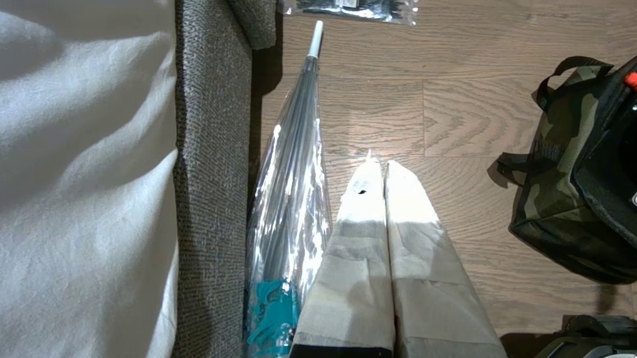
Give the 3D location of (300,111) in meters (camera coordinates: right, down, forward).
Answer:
(-0.028, -0.106, 0.649)

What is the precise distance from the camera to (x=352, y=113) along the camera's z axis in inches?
26.57

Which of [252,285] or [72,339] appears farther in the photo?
[252,285]

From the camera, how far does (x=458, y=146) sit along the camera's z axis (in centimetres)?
64.9

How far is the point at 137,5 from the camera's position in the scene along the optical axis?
0.272 metres

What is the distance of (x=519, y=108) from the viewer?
2.145 ft

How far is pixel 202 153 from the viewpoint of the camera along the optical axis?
0.373 metres

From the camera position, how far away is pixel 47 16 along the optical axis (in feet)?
0.649

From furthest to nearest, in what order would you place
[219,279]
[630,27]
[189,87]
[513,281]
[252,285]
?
[630,27], [513,281], [252,285], [219,279], [189,87]

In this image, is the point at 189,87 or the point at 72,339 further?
the point at 189,87

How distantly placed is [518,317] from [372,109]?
397 millimetres

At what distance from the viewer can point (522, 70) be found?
0.666 m

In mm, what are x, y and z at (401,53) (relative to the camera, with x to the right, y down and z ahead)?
(141, -211, 688)

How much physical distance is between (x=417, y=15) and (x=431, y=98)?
151 millimetres

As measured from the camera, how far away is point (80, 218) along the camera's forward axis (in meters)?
0.213

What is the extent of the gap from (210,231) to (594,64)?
1.980 ft

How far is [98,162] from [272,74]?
19.60 inches

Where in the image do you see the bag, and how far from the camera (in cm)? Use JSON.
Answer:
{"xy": [560, 133], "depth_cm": 54.1}
